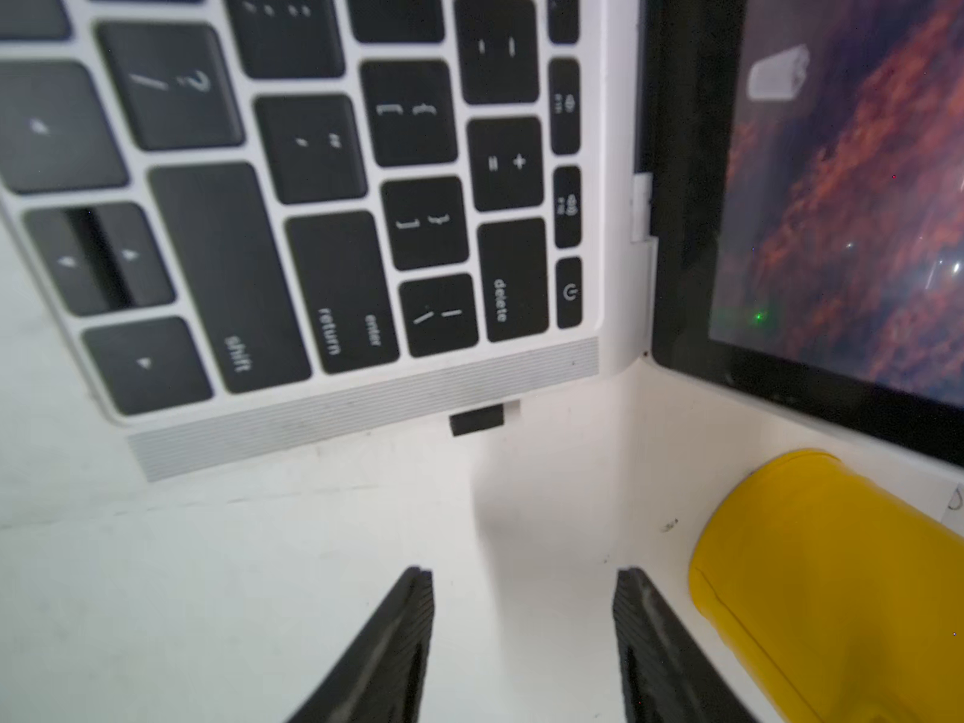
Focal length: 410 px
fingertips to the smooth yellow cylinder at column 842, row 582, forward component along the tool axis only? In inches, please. approximately 1.1 inches
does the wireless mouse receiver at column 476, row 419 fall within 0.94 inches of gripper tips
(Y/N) N
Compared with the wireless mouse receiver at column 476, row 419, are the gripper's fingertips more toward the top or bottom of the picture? bottom
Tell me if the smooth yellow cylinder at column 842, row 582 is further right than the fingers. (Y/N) Y
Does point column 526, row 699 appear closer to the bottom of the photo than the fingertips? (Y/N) Y
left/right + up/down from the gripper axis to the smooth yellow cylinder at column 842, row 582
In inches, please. 4.2 inches right; 1.3 inches down
